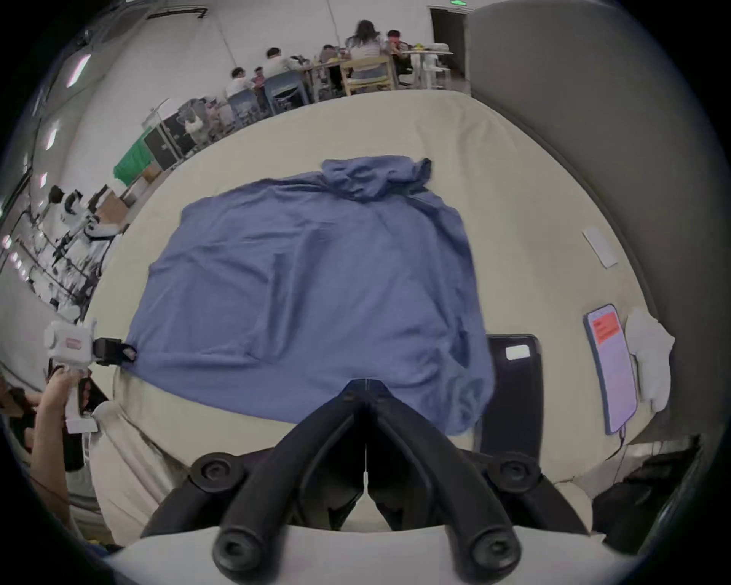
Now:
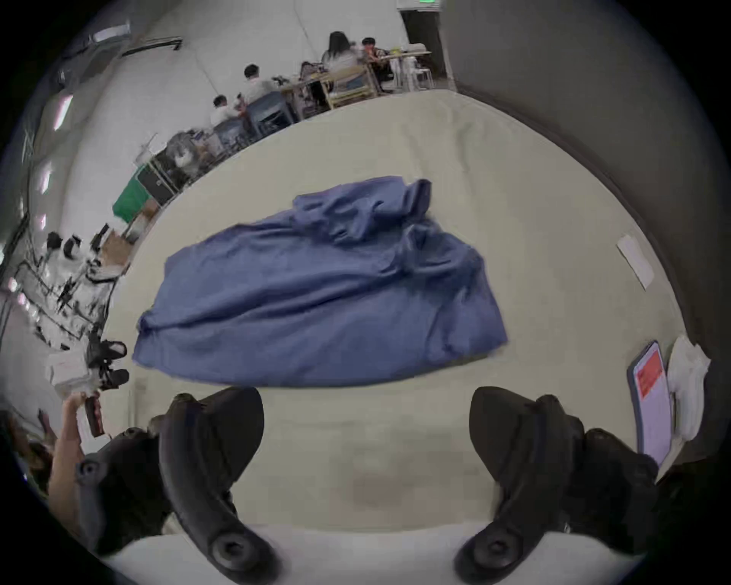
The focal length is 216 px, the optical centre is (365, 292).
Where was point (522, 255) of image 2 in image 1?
[499, 222]
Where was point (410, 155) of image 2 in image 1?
[418, 143]
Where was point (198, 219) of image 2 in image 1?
[212, 179]
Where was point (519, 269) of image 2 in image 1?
[496, 231]
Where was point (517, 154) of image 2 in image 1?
[509, 153]
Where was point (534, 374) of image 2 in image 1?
[505, 302]
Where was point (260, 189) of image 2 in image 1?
[280, 156]
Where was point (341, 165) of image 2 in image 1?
[357, 144]
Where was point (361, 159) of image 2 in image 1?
[376, 141]
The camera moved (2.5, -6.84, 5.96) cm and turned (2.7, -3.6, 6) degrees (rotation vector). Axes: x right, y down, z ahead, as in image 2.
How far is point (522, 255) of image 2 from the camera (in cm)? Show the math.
Match in image 1: (499, 222)
Lens distortion: too large to triangulate
Estimated depth: about 20.0 cm
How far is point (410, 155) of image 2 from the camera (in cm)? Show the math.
Match in image 1: (418, 143)
Lens distortion: too large to triangulate
Estimated depth: about 35.2 cm
